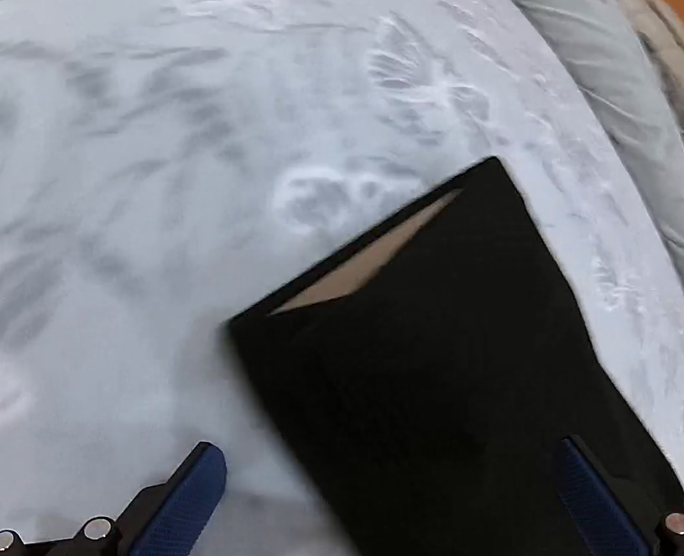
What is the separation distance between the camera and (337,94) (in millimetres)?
193

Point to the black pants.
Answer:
(441, 414)

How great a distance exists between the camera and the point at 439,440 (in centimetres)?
13.5

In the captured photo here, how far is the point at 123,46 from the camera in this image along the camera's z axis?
135mm

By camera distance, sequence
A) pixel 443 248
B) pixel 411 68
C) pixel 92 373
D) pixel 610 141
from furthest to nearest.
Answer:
pixel 610 141 > pixel 411 68 > pixel 443 248 > pixel 92 373

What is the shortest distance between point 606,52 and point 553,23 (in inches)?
4.93

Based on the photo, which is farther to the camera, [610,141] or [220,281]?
[610,141]

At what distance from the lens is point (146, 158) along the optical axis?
0.126 metres

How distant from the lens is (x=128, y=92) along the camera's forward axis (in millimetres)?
130

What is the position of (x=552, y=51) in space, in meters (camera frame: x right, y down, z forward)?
(0.416, -0.491, 0.655)

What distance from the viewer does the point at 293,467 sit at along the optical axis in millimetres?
116

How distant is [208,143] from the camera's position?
142 millimetres

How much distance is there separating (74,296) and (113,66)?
0.325 feet

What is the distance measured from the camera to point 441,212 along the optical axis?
163mm

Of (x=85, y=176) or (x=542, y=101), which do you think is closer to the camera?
(x=85, y=176)

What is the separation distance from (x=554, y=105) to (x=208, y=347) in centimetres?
52.1

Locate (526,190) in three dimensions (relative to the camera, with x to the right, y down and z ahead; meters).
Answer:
(0.137, -0.069, 0.276)

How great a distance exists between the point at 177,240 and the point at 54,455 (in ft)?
0.251

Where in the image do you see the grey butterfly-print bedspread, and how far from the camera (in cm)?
(96,193), 11.3 cm
